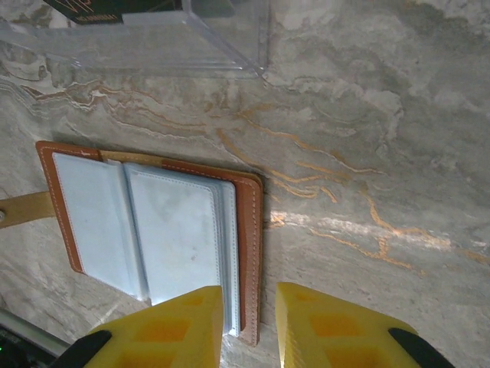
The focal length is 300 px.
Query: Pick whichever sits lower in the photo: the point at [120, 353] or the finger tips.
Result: the point at [120, 353]
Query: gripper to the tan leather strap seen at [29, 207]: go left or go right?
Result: left
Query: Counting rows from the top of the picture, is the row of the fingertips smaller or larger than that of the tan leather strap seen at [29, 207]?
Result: larger
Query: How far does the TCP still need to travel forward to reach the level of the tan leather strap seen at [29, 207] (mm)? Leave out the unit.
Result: 115
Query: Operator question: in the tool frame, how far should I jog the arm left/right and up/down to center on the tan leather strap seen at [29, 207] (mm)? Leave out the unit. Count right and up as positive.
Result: (-155, -33)
